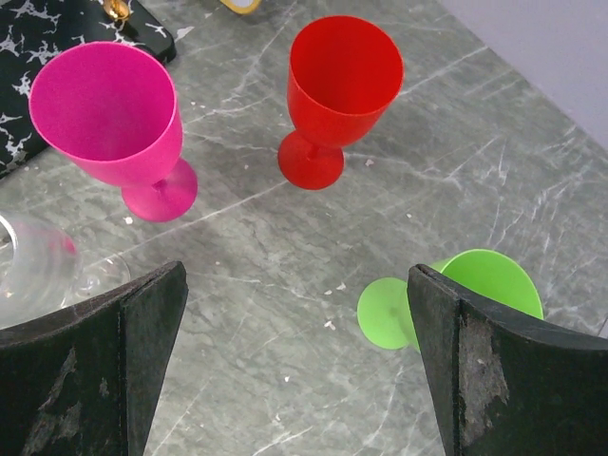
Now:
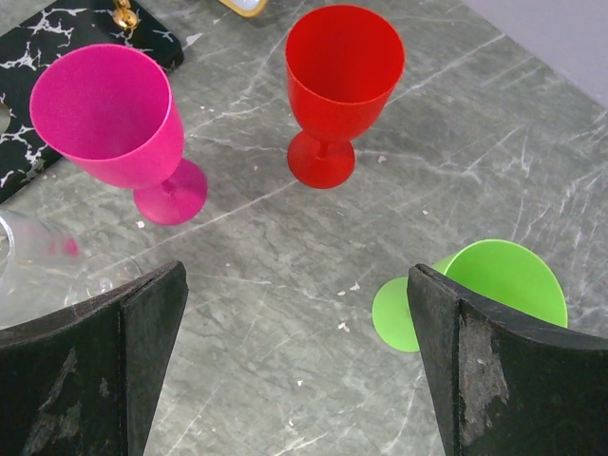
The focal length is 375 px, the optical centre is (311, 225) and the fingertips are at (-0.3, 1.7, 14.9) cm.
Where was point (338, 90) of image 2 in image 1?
[337, 99]
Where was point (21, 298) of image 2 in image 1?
[21, 299]
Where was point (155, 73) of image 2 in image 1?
[160, 75]
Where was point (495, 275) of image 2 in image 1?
[478, 279]
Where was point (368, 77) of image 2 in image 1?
[364, 86]
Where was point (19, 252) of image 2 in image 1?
[22, 254]
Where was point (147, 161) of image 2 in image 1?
[149, 163]
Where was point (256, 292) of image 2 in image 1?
[245, 290]
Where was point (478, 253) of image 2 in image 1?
[467, 258]
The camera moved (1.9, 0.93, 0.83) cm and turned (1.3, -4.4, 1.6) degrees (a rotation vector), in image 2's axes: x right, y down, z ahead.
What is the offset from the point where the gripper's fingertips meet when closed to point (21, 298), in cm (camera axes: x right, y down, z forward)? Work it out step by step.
In image 1: (21, 299)
Lens distortion: small
Without the rotation = (21, 299) rotated by (-1.3, 4.4, -1.6) degrees = (65, 311)
Parallax in x = 65 - 21 = 44 px
Pixels from centre = 65 - 311 = -246 px
Depth = (focal length * move right - pixels from centre * move ahead) / parallax = (375 * 1.9 - (-246) * 0.83) / 44 = (712.5 - (-204.18)) / 44 = 916.68 / 44 = 20.8 cm
Right of the camera ~ -16.3 cm
Down from the camera ~ 4.1 cm
Offset = (right, down, depth) - fingertips = (-16.3, 4.1, 20.8) - (-0.3, 1.7, 14.9) = (-16.0, 2.4, 5.9) cm
Between the fingers? no
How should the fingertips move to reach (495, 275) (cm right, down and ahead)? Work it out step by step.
In image 1: (478, 279)
Lens distortion: small
Without the rotation = (478, 279) rotated by (-1.3, 4.4, -1.6) degrees = (516, 285)
Parallax in x = 516 - 495 = 21 px
Pixels from centre = 516 - 311 = 205 px
Depth = (focal length * move right - pixels from centre * move ahead) / parallax = (375 * 1.9 - 205 * 0.83) / 21 = (712.5 - 170.15) / 21 = 542.35 / 21 = 25.8 cm
Right of the camera ~ 12.8 cm
Down from the camera ~ 3.5 cm
Offset = (right, down, depth) - fingertips = (12.8, 3.5, 25.8) - (-0.3, 1.7, 14.9) = (13.1, 1.8, 10.9) cm
Between the fingers? no
